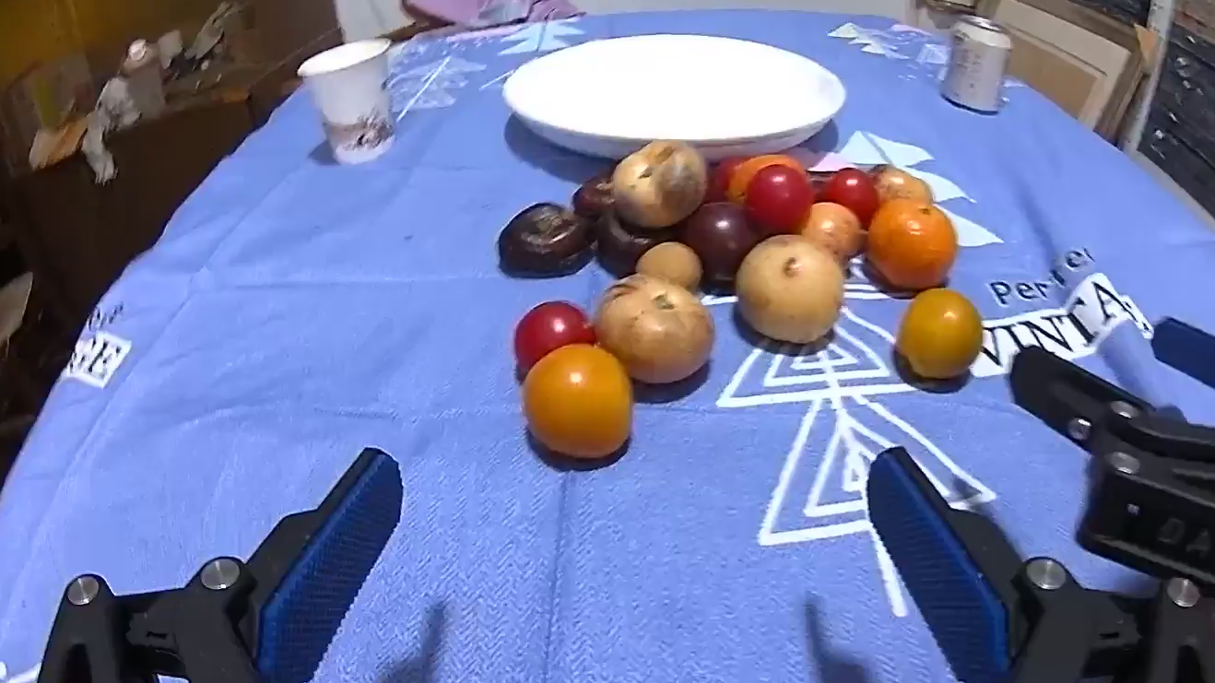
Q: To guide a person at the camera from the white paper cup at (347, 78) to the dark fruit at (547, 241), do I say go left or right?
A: right
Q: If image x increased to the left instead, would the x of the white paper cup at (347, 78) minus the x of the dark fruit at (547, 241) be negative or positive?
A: positive
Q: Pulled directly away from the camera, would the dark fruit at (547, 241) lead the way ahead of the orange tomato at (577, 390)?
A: yes
